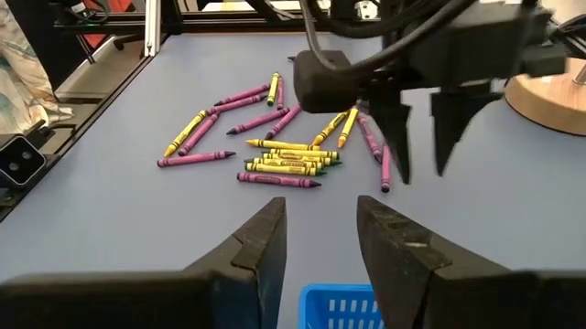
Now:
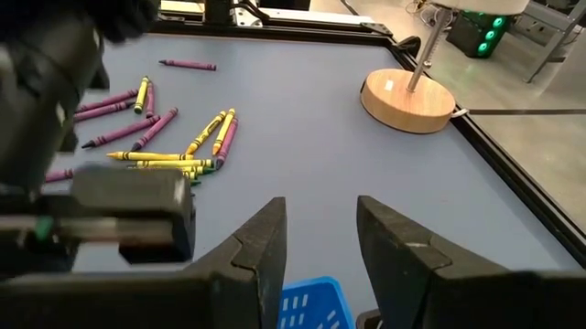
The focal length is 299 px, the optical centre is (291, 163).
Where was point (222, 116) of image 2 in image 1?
[347, 110]
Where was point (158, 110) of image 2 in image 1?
[288, 102]
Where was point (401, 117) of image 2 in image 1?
[564, 116]
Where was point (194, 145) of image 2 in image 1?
[320, 137]
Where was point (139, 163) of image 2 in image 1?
[272, 150]
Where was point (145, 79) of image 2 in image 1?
[276, 75]
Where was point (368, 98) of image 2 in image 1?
[517, 94]
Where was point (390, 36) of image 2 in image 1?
[548, 17]
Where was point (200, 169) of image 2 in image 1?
[327, 160]
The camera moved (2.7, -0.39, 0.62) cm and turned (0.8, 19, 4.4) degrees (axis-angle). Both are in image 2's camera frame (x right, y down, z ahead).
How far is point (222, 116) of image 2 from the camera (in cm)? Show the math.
Same point in image 1: (347, 110)
Lens distortion: small
Corrected for the turn = (347, 110) rotated by (-0.8, -19, -4.4) degrees = (243, 114)
Shift in x = 243 - 222 = 21 px
Pixels from centre = 243 - 291 = -48 px
Depth = (focal length * move right - pixels from centre * move ahead) / shift = (299 * 2.7 - (-48) * 0.62) / 21 = (807.3 - (-29.76)) / 21 = 837.06 / 21 = 39.9 cm
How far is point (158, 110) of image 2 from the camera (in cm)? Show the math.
Same point in image 1: (288, 102)
Lens distortion: small
Corrected for the turn = (288, 102) rotated by (-0.8, -19, -4.4) degrees = (180, 107)
Shift in x = 180 - 158 = 22 px
Pixels from centre = 180 - 291 = -111 px
Depth = (focal length * move right - pixels from centre * move ahead) / shift = (299 * 2.7 - (-111) * 0.62) / 22 = (807.3 - (-68.82)) / 22 = 876.12 / 22 = 39.8 cm
